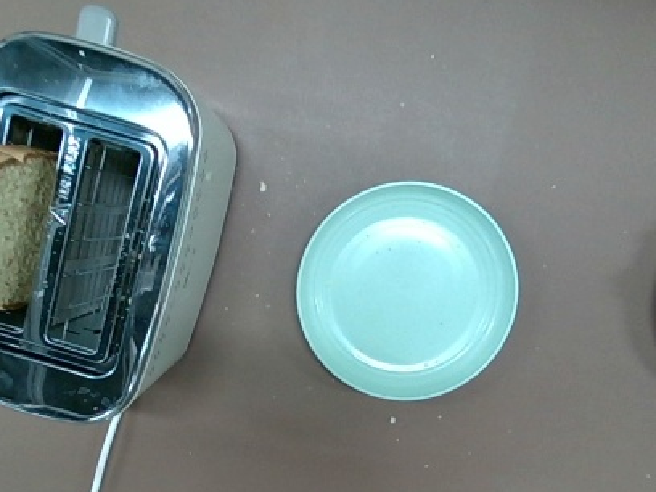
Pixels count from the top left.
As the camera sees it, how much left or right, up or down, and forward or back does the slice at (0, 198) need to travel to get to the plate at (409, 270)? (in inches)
11.1 to the right, 0.9 down and 7.9 forward
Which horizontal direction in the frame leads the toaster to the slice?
left
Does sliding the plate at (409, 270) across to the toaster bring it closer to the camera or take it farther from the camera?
closer
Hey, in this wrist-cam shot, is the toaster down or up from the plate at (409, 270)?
up
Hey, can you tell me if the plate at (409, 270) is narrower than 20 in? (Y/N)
Y.
